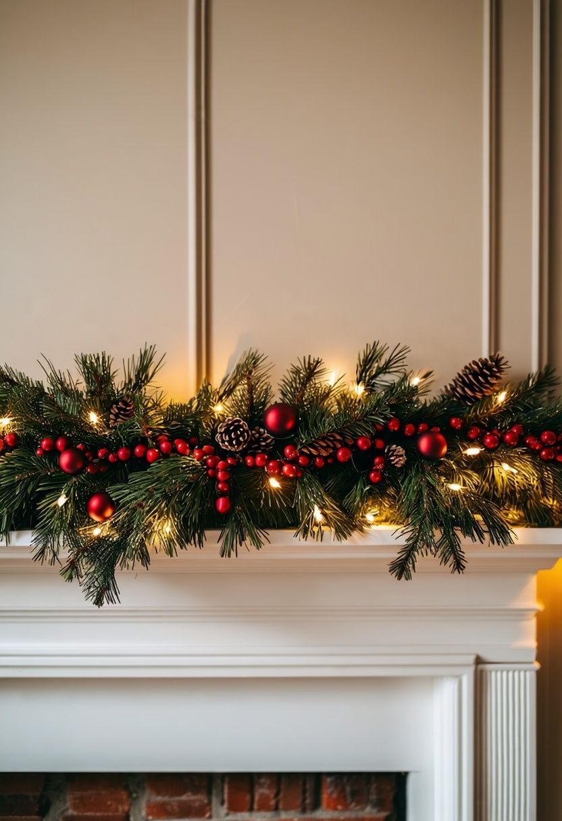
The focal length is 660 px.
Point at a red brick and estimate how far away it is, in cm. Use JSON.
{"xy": [178, 785], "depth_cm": 194.5}
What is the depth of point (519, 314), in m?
1.925
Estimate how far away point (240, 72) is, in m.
1.895
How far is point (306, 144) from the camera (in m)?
1.904
